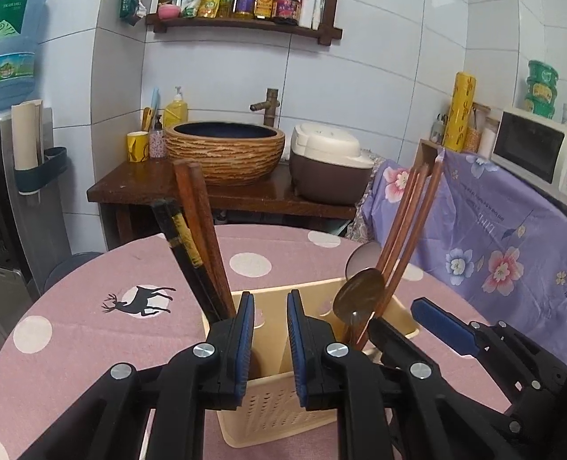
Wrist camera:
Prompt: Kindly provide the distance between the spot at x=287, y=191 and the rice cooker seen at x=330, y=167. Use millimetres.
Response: 162 millimetres or so.

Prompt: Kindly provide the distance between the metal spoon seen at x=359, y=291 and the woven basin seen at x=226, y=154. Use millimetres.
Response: 593 millimetres or so.

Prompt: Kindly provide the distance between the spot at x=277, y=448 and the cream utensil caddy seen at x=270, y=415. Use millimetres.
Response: 84 millimetres or so.

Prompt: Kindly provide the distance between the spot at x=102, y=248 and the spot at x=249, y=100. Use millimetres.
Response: 791 millimetres or so.

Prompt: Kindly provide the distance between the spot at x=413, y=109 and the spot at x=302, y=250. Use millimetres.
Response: 1002 millimetres or so.

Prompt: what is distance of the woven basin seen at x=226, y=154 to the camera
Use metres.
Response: About 0.674 metres.

